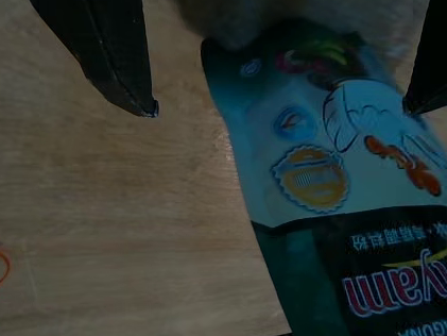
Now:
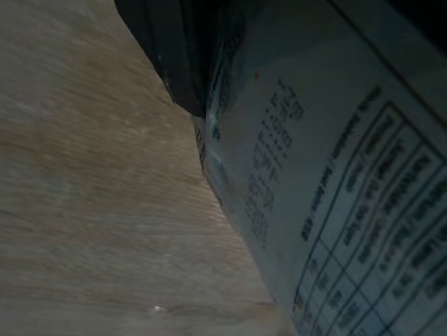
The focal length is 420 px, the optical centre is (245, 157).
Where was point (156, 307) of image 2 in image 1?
hidden
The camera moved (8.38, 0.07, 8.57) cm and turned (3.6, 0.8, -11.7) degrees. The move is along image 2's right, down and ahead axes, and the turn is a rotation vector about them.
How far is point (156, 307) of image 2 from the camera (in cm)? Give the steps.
Same point in image 1: hidden, so can't triangulate
Depth ~ 24.6 cm
